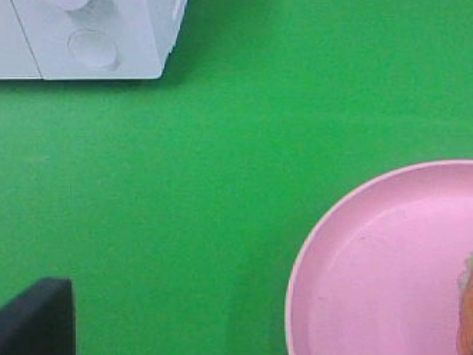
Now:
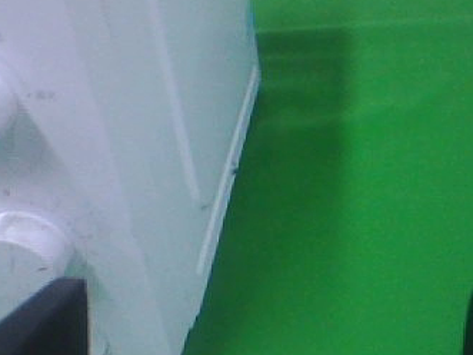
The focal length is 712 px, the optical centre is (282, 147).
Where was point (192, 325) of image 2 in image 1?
[170, 50]
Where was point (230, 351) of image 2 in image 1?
[197, 67]
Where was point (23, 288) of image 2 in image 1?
out of view
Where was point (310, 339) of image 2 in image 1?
[250, 60]
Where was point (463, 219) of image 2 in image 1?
out of view
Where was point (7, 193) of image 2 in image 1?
out of view
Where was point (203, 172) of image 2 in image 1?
out of view
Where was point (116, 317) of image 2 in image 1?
[124, 28]
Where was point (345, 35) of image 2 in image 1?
out of view
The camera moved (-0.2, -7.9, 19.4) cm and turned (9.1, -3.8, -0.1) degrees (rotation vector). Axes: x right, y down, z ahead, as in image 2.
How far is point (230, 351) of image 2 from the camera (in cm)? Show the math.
Same point in image 1: (197, 67)
Lens distortion: small
Corrected for the turn = (197, 67) rotated by (-9.1, 3.8, 0.1) degrees = (245, 181)
Disparity in y = 181 − 351 = -170 px
Pixels from centre = 181 − 147 = 34 px
Depth = (focal length × move down − pixels from centre × move ahead) ÷ disparity = (712 × (-7.9) − 34 × 19.4) ÷ (-170) = (-5624.8 − 659.6) ÷ (-170) = -6284.4 ÷ (-170) = 37.0 cm
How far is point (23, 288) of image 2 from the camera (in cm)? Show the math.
Same point in image 1: out of view, so can't triangulate
Depth by eye ≈ 29.4 cm
